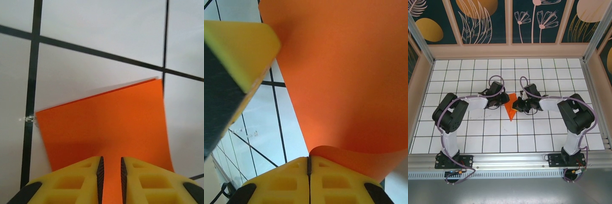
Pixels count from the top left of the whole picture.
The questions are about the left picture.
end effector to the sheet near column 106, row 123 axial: 1.0 in
